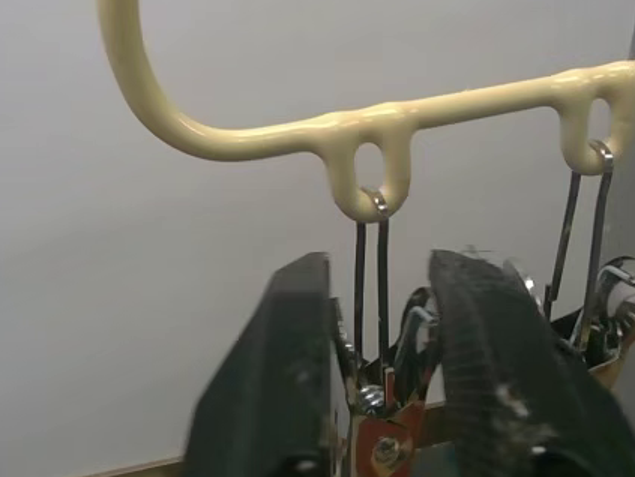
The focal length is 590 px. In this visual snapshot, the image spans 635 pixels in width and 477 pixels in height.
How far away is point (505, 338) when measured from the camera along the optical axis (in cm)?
7.0

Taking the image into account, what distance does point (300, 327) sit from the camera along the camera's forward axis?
0.077m

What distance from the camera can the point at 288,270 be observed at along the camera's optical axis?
0.330 ft

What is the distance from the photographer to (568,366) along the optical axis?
68 millimetres

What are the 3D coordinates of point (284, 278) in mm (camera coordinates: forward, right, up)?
(96, -6, -6)

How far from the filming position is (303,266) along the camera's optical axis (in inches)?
3.96

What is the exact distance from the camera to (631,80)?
116mm

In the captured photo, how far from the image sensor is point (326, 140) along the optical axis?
0.120m

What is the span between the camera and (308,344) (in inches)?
2.89

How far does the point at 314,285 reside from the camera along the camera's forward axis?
0.294 ft
